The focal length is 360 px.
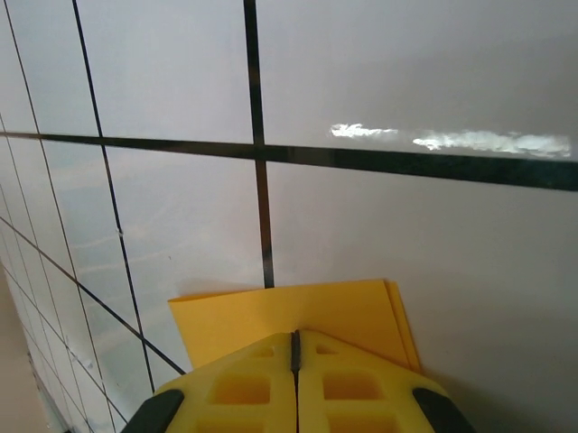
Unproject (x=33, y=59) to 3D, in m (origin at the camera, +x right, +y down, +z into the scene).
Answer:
(-0.134, -0.085, 0.186)

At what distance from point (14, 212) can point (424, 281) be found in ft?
1.346

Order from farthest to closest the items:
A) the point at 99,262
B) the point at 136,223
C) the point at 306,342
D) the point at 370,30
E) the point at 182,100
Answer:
the point at 99,262
the point at 136,223
the point at 182,100
the point at 306,342
the point at 370,30

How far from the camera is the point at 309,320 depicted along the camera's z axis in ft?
0.296

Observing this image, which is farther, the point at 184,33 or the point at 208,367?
the point at 184,33

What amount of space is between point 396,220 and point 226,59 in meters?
0.056

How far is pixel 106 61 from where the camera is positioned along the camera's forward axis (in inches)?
5.12

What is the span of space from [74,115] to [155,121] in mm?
78

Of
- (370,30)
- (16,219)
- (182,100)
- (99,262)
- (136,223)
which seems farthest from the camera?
(16,219)

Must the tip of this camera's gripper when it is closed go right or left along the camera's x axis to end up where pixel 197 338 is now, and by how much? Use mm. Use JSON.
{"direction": "left", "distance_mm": 37}

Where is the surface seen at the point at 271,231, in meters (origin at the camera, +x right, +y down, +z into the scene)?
(-0.004, 0.003, 0.091)

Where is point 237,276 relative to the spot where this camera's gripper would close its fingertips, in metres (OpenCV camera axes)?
(-0.017, -0.018, 0.014)

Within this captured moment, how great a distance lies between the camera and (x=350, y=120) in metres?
0.067

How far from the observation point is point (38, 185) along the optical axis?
0.829ft

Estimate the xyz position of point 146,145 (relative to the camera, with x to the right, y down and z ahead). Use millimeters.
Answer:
(-50, -26, 125)

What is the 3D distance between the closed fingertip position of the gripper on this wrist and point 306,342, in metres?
0.013

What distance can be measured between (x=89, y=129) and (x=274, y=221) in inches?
4.59

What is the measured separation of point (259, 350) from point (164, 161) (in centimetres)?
7.2

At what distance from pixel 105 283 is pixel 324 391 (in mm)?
174

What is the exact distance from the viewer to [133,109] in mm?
125

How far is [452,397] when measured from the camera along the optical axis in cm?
6.8

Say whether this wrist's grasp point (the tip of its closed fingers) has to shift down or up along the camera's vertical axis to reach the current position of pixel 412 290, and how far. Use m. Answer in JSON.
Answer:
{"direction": "up", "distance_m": 0.021}

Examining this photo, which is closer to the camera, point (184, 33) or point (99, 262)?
point (184, 33)

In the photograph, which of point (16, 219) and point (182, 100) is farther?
point (16, 219)

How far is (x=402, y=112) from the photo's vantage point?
60mm

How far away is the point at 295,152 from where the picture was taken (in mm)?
79

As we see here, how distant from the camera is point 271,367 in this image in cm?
7.1
